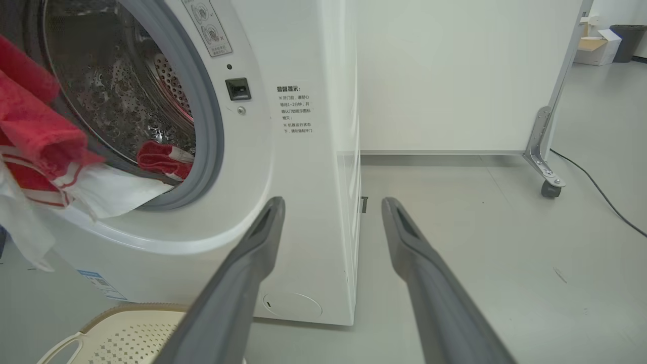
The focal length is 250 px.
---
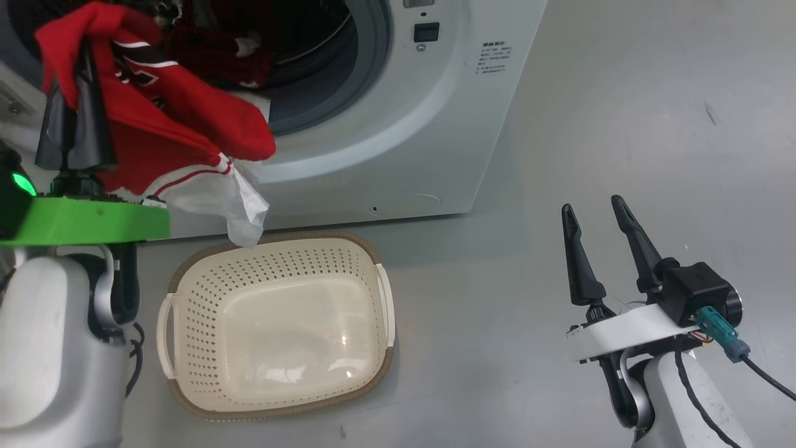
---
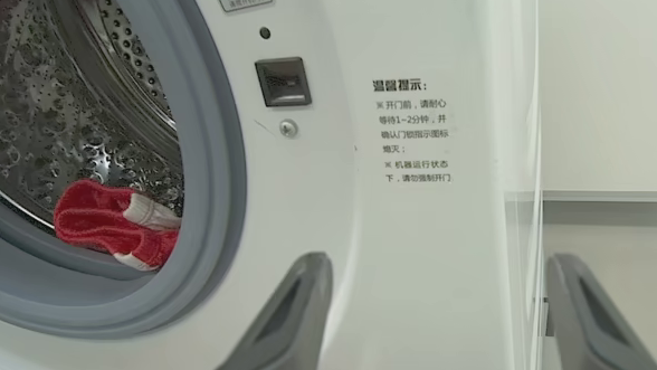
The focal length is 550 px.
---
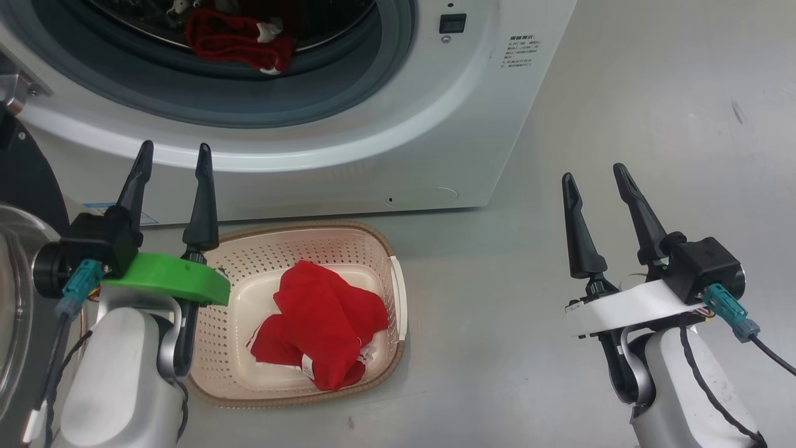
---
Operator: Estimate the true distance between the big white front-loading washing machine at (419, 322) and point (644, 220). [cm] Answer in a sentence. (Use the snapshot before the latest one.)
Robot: The actual distance between the big white front-loading washing machine at (419, 322) and point (644, 220) is close to 72.9 cm.
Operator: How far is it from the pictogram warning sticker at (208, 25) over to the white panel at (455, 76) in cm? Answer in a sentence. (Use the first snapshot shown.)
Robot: The 3D distance between the pictogram warning sticker at (208, 25) and the white panel at (455, 76) comes to 69.1 cm.
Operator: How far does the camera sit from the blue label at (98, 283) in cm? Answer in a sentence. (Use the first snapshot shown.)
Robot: The camera sees the blue label at (98, 283) at a depth of 49.0 cm.
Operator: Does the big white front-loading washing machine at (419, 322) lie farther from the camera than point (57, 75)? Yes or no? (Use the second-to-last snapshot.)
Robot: no
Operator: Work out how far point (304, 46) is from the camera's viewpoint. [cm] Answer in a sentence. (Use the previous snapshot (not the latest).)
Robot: Point (304, 46) appears at a camera distance of 22.4 cm.
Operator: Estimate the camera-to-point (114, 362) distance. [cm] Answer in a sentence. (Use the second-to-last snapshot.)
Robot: Point (114, 362) has a depth from the camera of 37.9 cm.
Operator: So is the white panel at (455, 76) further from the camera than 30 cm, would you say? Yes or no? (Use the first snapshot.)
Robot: yes
